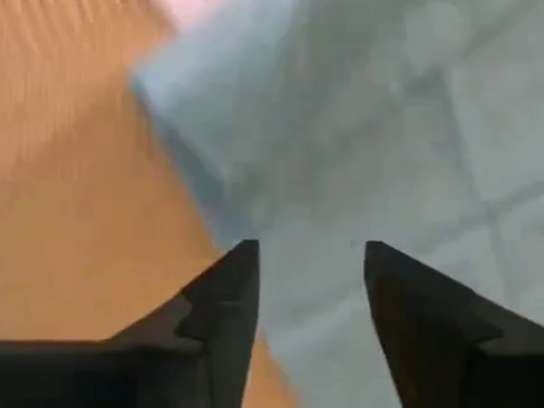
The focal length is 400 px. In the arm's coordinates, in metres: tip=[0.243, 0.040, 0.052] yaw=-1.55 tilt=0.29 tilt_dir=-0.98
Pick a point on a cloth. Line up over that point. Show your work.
Cloth: pixel (407, 105)
Spot straight below the gripper: (266, 210)
Error right in the image ≈ 0.061 m
Error up in the image ≈ 0.043 m
Image right, in the arm's axes = (cos(yaw), sin(yaw)) = (cos(-1.55), sin(-1.55)) = (0.021, -1.000)
Image up, in the arm's axes = (-sin(yaw), cos(yaw)) = (1.000, 0.021)
Move = error right × image right + error up × image up = 0.061 × (0.021, -1.000) + 0.043 × (1.000, 0.021) = (0.044, -0.060) m
Target = tip + move = (0.243, 0.040) + (0.044, -0.060) = (0.287, -0.020) m
Length of the move = √(0.044² + (-0.060)²) = 0.074 m
Lined up before the move (within 0.02 m)? 0.074 ≥ 0.02, so no
